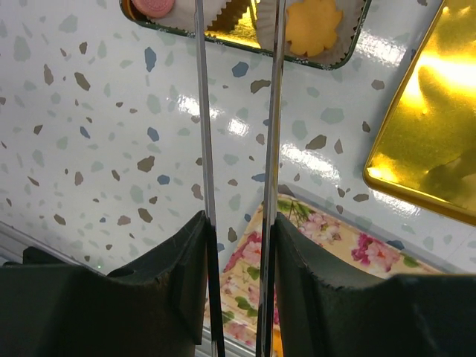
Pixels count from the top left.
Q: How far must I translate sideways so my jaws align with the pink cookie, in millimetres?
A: Left by 66 millimetres
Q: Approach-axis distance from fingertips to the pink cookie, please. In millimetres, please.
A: 169 millimetres
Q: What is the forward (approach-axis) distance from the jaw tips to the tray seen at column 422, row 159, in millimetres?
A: 94 millimetres
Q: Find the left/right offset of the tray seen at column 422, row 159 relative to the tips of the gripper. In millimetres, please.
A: Right by 155 millimetres
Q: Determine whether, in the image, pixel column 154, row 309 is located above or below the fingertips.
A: Below
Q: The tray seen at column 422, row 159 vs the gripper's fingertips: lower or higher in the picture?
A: Higher
